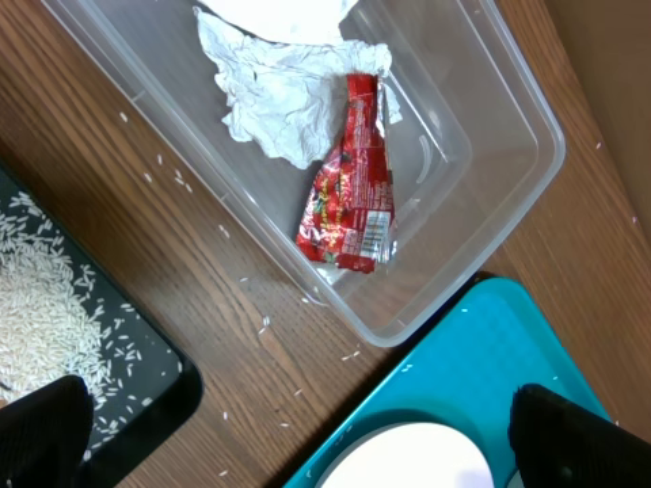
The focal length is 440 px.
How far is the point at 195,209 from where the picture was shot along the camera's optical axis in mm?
299

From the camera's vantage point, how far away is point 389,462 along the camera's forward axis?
0.371 metres

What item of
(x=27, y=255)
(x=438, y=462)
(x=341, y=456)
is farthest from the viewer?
(x=438, y=462)

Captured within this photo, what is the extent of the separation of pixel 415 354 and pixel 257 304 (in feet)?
0.477

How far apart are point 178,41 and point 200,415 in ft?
0.838

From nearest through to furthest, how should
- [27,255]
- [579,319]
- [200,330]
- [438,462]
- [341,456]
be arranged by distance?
1. [27,255]
2. [200,330]
3. [341,456]
4. [438,462]
5. [579,319]

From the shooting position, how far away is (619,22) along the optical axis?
0.380 metres

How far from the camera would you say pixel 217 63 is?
0.923 feet

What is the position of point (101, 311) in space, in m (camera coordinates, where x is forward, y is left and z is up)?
(0.276, 0.145, -0.043)

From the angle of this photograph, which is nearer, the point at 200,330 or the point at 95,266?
the point at 95,266

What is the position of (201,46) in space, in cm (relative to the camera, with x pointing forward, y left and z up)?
(28.3, 8.1, 12.9)

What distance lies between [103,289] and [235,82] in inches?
6.29

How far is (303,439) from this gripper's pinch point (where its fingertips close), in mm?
277

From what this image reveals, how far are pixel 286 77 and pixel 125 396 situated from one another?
241mm

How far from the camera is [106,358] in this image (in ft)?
0.916

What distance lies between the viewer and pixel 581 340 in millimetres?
462

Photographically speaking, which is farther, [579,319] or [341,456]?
[579,319]

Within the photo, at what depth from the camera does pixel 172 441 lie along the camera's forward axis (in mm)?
303

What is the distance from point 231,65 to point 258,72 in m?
0.018

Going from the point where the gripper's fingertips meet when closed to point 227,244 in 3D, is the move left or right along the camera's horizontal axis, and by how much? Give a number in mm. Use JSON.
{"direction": "left", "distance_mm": 64}

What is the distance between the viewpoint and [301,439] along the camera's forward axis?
13.52 inches

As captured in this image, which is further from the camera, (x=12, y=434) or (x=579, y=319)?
(x=579, y=319)

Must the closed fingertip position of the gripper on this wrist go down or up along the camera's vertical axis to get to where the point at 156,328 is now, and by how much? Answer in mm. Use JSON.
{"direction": "down", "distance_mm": 23}

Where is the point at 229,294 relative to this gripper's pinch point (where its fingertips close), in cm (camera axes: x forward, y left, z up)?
(21.8, 6.3, -0.2)

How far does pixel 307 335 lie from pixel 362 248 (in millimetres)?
83

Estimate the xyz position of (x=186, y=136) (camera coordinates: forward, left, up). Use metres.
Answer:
(0.217, 0.070, 0.054)

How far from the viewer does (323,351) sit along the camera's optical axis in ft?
1.134
